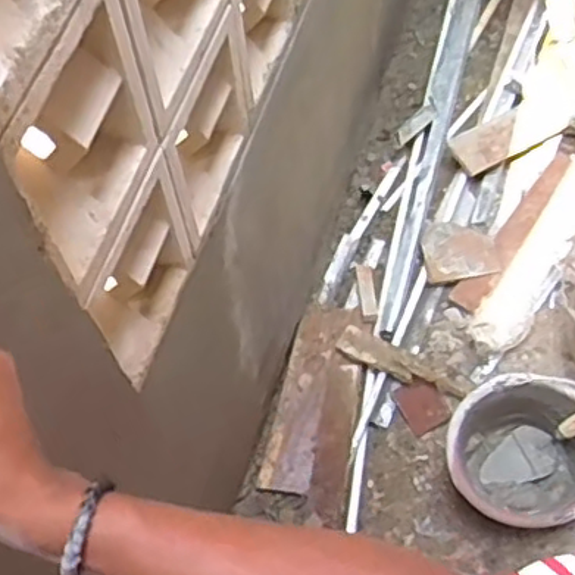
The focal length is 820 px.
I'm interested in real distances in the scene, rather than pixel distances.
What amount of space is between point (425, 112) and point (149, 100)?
42.12 inches

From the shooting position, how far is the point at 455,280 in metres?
1.531

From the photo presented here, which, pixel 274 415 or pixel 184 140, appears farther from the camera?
pixel 274 415

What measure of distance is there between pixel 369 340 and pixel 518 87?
24.70 inches

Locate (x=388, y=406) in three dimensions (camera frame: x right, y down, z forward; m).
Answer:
(0.178, 0.210, 1.422)

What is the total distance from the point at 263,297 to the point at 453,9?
0.958 m

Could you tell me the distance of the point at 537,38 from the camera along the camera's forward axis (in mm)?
1763

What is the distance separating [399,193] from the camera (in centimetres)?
165.8

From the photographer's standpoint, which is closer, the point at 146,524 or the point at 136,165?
the point at 146,524

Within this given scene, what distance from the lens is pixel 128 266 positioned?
809mm

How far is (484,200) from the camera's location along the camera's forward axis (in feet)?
5.240

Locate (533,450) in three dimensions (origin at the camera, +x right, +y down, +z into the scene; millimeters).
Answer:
(392, 261, 1283)

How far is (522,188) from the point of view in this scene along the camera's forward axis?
1.612 metres

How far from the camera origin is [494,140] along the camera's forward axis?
1.607 metres

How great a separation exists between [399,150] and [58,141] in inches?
43.75

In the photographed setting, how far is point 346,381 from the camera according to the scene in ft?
4.714

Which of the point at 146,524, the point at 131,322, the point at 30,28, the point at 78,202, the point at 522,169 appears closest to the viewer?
the point at 146,524

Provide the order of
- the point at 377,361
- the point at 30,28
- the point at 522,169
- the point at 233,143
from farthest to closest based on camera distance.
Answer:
the point at 522,169 > the point at 377,361 > the point at 233,143 > the point at 30,28

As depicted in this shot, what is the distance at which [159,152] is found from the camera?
2.573ft

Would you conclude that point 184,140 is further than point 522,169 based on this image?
No

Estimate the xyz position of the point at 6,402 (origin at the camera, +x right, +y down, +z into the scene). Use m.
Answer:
(-0.141, 0.058, 0.413)

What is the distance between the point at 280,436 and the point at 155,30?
815 millimetres

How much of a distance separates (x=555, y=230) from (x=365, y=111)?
0.459m
